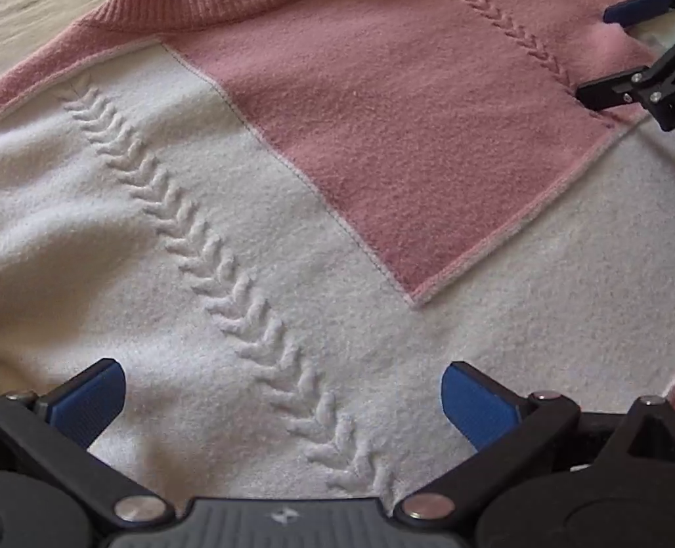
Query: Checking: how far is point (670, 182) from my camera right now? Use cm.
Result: Roughly 22.1 centimetres.
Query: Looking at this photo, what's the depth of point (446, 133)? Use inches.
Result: I'd say 8.6 inches.
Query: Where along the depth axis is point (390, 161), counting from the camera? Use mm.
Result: Somewhere near 210 millimetres.
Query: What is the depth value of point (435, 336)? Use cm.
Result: About 17.3 centimetres from the camera.
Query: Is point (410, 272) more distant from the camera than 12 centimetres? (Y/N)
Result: Y
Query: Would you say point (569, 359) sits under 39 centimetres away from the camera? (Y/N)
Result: Y
